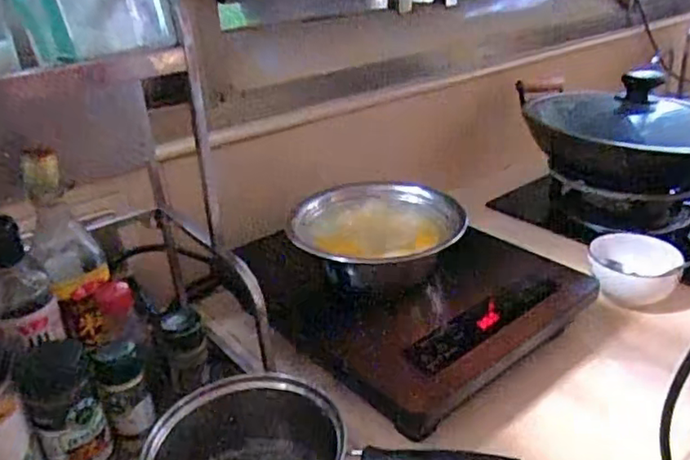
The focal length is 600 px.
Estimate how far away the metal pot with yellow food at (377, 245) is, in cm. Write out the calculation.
Endpoints: (285, 231), (466, 231)
True size ≈ 22.2 cm
Size in pixels = 466 - 285 = 181 px
Depth = focal length * true size / size in pixels = 600 * 22.2 / 181 = 73.6 cm
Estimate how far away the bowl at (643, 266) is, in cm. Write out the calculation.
Endpoints: (590, 266), (687, 266)
True size ≈ 13.0 cm
Size in pixels = 687 - 590 = 97 px
Depth = focal length * true size / size in pixels = 600 * 13.0 / 97 = 80.4 cm
